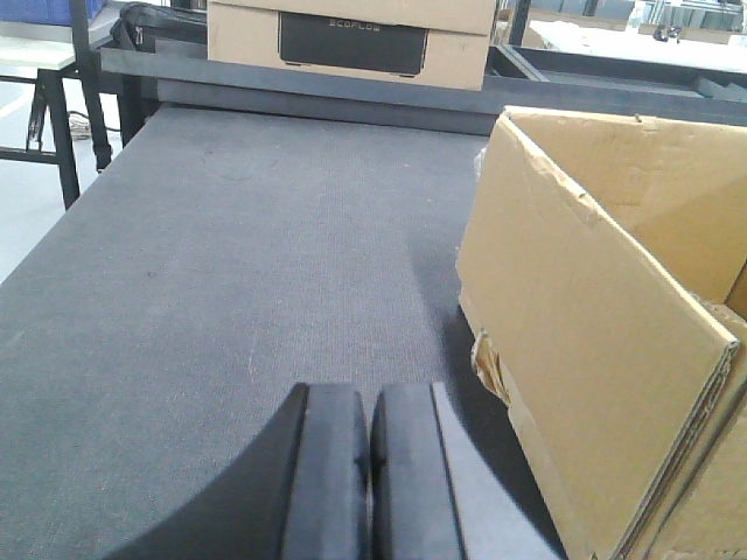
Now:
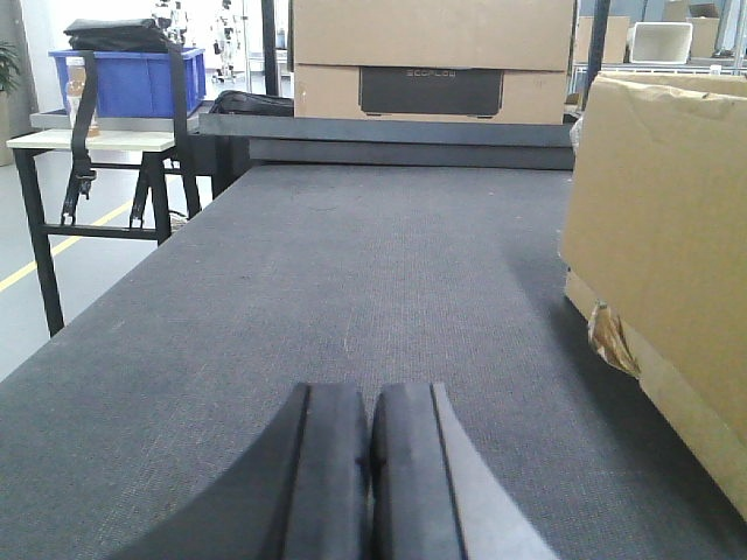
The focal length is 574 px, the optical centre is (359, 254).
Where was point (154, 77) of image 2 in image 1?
out of view
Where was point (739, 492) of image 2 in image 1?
[567, 538]
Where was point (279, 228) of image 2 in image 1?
[189, 204]
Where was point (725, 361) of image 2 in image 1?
[568, 434]
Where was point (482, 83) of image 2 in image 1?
[406, 41]
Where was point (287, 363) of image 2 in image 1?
[192, 389]
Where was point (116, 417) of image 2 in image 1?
[20, 458]
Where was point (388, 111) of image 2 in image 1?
[308, 61]
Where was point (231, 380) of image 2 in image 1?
[136, 411]
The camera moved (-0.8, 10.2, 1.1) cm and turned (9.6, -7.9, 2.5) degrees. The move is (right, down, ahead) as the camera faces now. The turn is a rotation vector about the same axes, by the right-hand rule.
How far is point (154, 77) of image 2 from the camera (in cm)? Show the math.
Match in image 1: out of view, so can't triangulate
Depth by eye ≈ 166.1 cm
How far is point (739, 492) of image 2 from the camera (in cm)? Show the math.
Match in image 1: (567, 538)
Lens distortion: small
Without the rotation = (567, 538) rotated by (-9.6, 7.9, -2.5) degrees = (709, 683)
Parallax in y = 683 − 492 = 191 px
Pixels from centre = 683 − 254 = 429 px
Depth = (focal length × move down − pixels from centre × move ahead) ÷ parallax = (574 × 10.2 − 429 × 1.1) ÷ 191 = (5854.8 − 471.9) ÷ 191 = 5382.9 ÷ 191 = 28.2 cm
